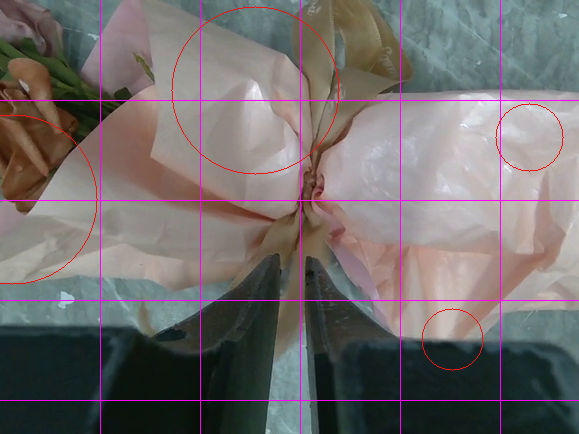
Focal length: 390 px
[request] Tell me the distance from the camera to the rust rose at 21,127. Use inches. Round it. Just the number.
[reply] 6
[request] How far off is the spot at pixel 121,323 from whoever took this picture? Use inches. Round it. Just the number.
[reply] 11
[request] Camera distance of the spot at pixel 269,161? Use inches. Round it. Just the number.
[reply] 7
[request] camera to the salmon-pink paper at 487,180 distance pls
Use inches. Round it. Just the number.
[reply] 7
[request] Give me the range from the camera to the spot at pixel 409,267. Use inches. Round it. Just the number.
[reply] 9
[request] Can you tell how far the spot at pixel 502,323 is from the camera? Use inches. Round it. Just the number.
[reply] 10
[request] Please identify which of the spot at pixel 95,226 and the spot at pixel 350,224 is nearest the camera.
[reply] spot at pixel 95,226
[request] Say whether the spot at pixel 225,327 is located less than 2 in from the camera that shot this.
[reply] No.
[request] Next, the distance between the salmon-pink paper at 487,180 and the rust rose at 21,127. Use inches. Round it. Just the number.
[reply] 8
